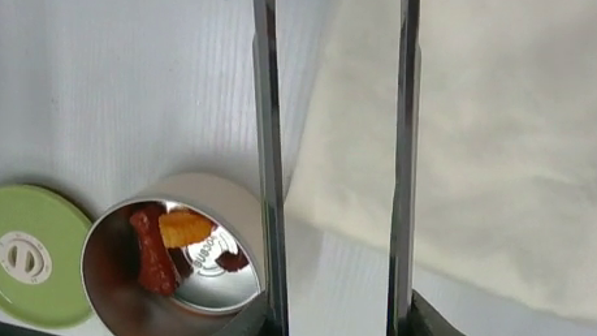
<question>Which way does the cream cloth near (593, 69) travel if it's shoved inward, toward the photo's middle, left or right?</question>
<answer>Left.</answer>
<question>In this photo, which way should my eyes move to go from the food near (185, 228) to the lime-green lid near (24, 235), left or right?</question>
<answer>Left.</answer>
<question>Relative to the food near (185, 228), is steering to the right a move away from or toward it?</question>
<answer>Away from.</answer>
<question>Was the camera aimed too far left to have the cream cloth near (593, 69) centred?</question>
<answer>Yes.</answer>
